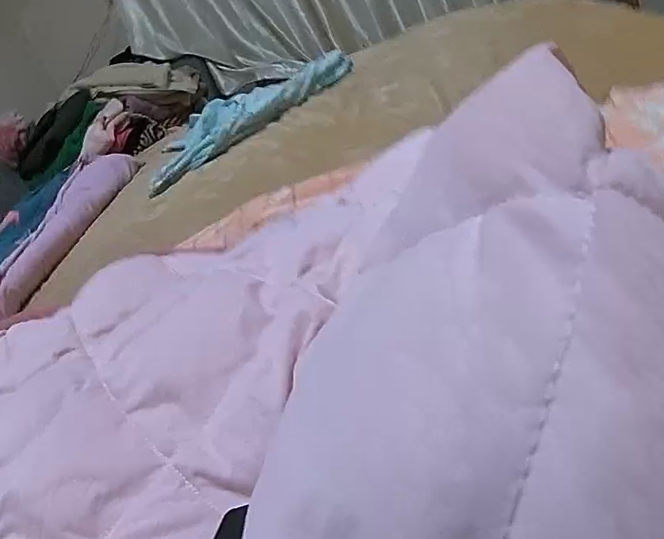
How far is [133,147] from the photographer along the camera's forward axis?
6.119ft

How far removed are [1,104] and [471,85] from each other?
2.512 meters

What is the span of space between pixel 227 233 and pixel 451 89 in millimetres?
380

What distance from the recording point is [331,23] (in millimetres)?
2299

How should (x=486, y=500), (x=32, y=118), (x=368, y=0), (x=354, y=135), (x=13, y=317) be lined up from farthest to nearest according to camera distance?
(x=368, y=0), (x=32, y=118), (x=13, y=317), (x=354, y=135), (x=486, y=500)

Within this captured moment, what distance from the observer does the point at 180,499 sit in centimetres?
16.1

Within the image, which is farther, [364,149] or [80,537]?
[364,149]

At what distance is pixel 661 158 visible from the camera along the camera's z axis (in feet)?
0.978

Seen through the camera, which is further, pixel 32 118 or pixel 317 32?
pixel 317 32

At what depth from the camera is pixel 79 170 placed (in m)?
1.334

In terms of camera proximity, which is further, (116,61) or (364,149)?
(116,61)

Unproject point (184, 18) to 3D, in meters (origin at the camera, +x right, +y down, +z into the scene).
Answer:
(-0.794, -1.362, 2.269)

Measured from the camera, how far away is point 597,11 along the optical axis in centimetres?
82.7

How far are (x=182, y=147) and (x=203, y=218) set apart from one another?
73.7 cm

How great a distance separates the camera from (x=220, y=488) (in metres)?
0.162

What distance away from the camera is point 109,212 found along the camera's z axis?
114.9 centimetres

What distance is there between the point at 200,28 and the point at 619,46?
227.4 centimetres

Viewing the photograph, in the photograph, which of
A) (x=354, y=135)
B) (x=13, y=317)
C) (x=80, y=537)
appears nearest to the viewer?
(x=80, y=537)

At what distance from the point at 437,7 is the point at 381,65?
154.0 cm

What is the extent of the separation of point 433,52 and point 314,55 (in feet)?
5.371

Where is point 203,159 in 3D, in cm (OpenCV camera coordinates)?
(-26.3, -23.1, 96.0)

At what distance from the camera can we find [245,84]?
240.7 centimetres

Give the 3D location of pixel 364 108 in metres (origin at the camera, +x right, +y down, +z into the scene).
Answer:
(0.048, -0.261, 0.755)
